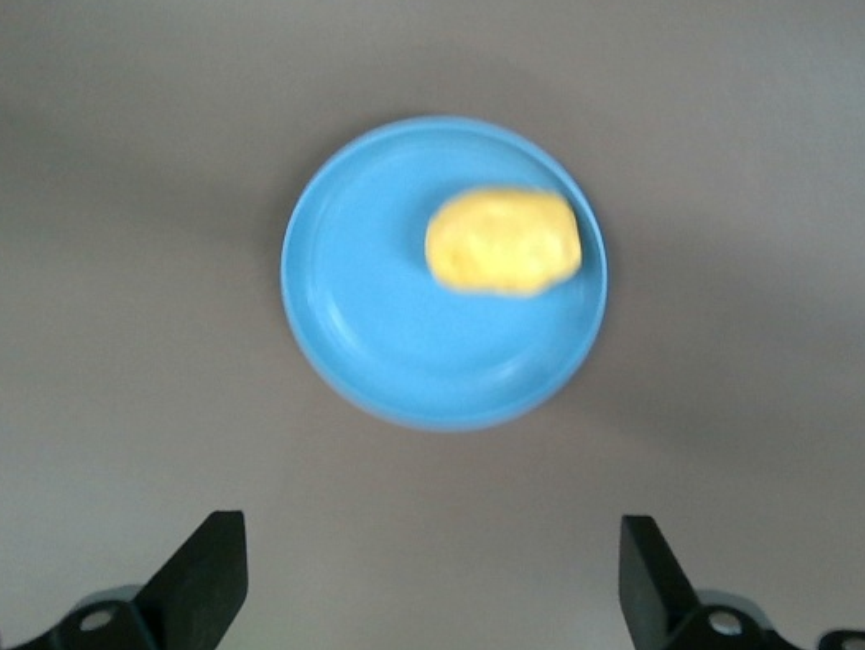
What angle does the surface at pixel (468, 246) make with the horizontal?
Around 12 degrees
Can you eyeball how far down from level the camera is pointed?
Around 67 degrees
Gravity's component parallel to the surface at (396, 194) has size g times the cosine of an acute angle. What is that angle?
Around 87 degrees
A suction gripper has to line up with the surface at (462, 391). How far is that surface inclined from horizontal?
Around 20 degrees
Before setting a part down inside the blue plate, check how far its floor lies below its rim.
Around 16 millimeters
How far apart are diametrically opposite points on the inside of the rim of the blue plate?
Around 191 millimeters
